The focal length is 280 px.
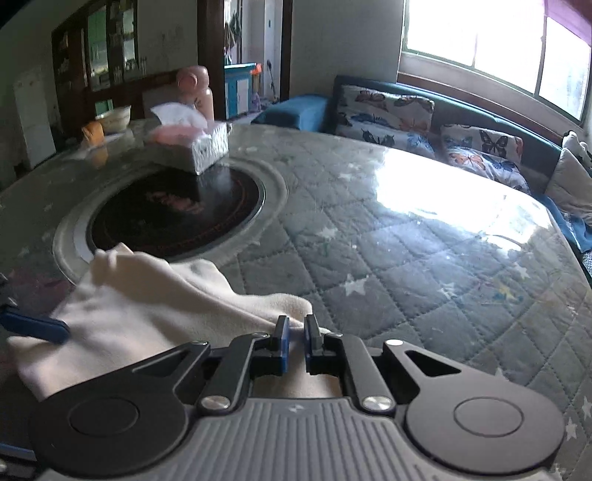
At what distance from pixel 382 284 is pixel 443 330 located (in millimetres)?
65

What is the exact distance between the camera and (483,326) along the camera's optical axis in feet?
0.615

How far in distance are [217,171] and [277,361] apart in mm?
355

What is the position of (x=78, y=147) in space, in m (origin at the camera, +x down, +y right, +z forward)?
(-0.306, -0.607, 0.545)

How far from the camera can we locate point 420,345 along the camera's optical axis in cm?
17.8

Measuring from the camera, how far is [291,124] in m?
1.170

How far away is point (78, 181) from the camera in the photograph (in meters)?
0.377

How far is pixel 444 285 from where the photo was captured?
0.734 feet

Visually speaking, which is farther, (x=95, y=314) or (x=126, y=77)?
(x=126, y=77)

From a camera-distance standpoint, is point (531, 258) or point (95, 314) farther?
point (531, 258)

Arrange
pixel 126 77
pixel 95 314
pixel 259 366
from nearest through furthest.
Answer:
pixel 259 366 → pixel 95 314 → pixel 126 77

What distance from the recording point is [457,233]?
28.6 cm

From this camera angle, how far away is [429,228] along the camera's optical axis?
291 mm

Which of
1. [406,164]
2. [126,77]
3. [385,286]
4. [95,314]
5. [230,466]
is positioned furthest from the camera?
[126,77]

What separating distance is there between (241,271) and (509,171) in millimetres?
1735

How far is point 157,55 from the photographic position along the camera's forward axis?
1.817 m

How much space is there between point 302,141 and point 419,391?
0.490 meters

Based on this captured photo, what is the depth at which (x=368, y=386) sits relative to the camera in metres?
0.062

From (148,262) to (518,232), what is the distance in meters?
0.449

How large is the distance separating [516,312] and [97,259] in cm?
38.6

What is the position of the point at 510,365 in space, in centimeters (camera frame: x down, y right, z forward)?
(8.7, 17.3, 15.7)

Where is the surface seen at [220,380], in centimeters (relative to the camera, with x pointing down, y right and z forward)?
(3.3, -2.0, 6.7)

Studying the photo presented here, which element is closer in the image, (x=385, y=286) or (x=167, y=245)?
(x=385, y=286)
